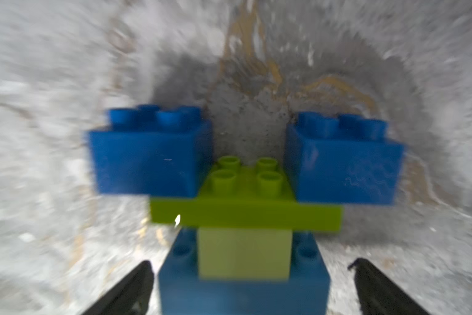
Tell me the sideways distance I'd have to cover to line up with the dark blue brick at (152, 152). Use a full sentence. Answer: The side offset from the fingertips to the dark blue brick at (152, 152) works out to 1.3 inches left.
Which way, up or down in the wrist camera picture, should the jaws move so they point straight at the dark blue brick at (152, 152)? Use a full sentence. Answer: Seen from the hand camera, aiming at the dark blue brick at (152, 152) calls for a shift up.
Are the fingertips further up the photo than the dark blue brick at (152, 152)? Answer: No.
